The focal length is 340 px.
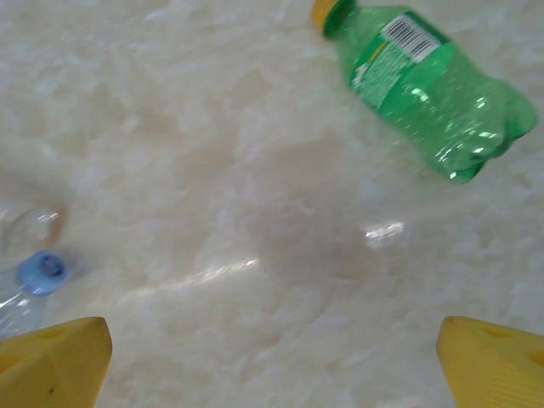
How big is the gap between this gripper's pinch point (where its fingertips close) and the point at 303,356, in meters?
0.185

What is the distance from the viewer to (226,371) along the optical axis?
26.6cm

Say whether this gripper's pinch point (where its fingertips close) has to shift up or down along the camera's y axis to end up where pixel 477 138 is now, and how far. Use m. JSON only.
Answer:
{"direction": "up", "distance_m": 0.075}

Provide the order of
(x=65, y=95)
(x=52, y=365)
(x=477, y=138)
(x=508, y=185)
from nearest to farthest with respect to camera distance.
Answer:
(x=52, y=365) → (x=477, y=138) → (x=508, y=185) → (x=65, y=95)

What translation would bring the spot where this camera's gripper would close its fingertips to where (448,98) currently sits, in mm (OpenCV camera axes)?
(101, -98, 97)

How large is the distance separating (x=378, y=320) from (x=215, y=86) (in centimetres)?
22.4

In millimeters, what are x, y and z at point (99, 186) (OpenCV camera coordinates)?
(-147, -18, 283)

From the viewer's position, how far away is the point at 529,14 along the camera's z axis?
0.241 metres

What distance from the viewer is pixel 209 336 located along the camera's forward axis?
26.9 centimetres

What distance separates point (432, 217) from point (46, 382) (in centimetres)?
24.6

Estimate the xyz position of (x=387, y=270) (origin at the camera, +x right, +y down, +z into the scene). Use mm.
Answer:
(87, 48, 252)

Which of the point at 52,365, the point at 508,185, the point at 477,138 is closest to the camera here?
the point at 52,365

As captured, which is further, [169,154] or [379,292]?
[169,154]

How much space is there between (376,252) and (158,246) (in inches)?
6.84

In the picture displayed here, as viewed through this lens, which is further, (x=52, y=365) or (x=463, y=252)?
(x=463, y=252)

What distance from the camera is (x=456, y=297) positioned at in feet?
0.804

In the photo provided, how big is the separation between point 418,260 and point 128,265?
23.1 cm

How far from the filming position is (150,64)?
0.278 metres

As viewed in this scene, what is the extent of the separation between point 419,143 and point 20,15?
0.352m

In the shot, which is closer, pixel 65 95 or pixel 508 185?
pixel 508 185

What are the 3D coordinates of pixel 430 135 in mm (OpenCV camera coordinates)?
(96, -44, 202)

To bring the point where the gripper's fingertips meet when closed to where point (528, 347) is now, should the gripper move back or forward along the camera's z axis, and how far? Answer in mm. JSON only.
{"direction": "back", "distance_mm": 22}

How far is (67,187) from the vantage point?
0.941ft

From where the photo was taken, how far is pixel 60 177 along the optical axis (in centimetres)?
28.8

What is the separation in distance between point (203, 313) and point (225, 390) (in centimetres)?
6.4

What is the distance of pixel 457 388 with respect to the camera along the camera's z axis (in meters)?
0.086

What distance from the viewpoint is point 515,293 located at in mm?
240
